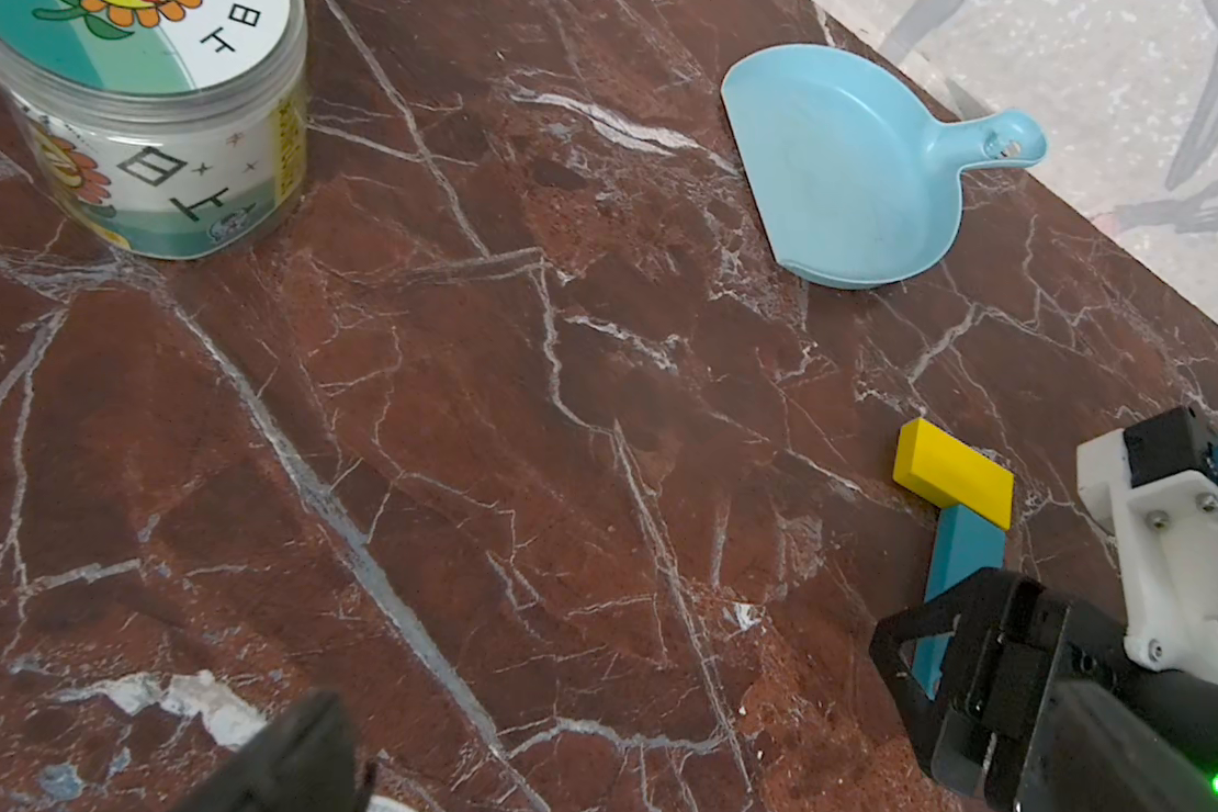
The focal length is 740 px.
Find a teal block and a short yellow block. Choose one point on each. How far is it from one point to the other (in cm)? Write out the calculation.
Teal block: pixel (969, 539), depth ~ 35.0 cm
Short yellow block: pixel (939, 465), depth ~ 36.1 cm
Offset across the image ~ 3.2 cm
Depth offset = 36.1 - 35.0 = 1.1 cm
Total distance = sqrt(offset across the image**2 + depth offset**2) = sqrt(3.2**2 + 1.1**2) = 3.4 cm
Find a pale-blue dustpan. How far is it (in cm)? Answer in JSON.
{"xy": [852, 164], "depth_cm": 44.0}
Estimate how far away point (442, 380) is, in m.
0.29
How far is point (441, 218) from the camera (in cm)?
31.9
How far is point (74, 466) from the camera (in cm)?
23.1
